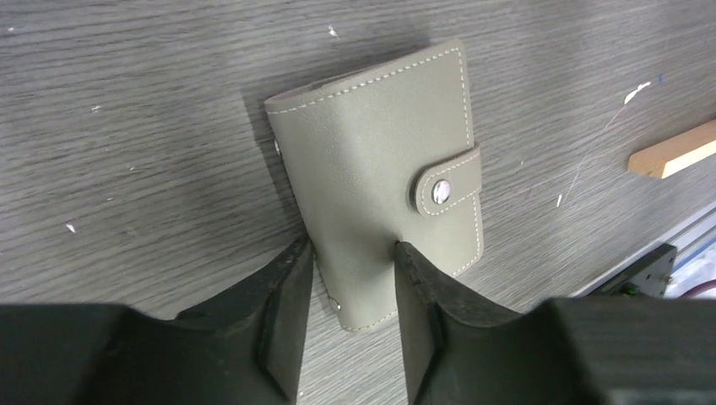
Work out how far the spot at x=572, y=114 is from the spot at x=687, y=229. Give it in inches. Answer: 10.9 inches
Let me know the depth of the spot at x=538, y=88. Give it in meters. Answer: 0.190 meters
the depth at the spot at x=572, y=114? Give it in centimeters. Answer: 21.3 centimeters
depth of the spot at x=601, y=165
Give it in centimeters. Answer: 24.8 centimeters
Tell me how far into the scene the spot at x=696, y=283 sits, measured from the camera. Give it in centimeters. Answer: 43.2 centimeters
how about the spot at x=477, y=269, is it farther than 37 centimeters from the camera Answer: No
